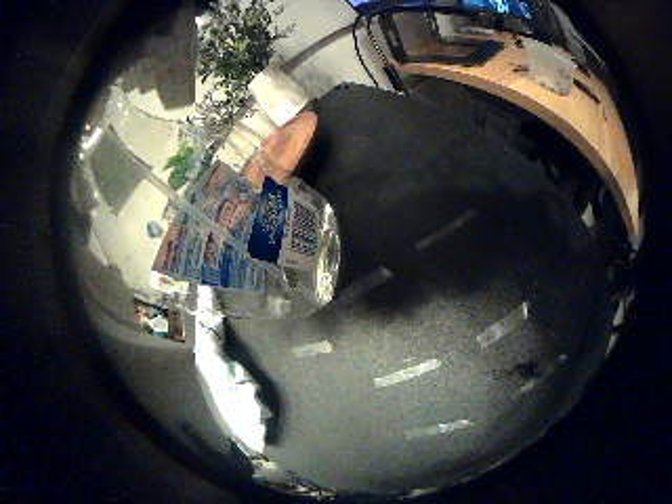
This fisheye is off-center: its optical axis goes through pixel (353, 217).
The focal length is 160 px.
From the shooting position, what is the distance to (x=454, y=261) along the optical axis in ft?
0.301

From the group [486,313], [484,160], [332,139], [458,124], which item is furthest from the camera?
[332,139]

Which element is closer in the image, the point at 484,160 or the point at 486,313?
the point at 486,313

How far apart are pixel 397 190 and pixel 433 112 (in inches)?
4.66

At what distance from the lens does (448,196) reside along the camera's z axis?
11.3 centimetres

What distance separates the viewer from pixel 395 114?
19.1 centimetres

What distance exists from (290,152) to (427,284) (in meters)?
0.227

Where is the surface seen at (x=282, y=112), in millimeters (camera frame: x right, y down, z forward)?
(-164, -219, 284)

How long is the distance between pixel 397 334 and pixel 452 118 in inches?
8.33

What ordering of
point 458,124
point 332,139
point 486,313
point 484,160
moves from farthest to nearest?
point 332,139, point 458,124, point 484,160, point 486,313

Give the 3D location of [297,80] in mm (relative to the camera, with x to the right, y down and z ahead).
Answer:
(-195, -426, 388)

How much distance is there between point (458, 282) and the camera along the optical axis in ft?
0.278

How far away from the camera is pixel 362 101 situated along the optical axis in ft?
0.840

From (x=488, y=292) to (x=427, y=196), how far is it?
0.276 feet

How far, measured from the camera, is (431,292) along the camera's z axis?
0.297 ft

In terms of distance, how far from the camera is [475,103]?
32.0cm

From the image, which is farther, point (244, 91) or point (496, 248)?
point (244, 91)

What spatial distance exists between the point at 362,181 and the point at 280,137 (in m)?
0.229

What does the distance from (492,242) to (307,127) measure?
267 mm

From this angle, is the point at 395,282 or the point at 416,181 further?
the point at 416,181

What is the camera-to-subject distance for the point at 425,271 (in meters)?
0.099

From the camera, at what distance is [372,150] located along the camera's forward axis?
7.05 inches

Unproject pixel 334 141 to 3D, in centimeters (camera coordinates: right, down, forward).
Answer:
(-3.5, -11.2, 23.1)
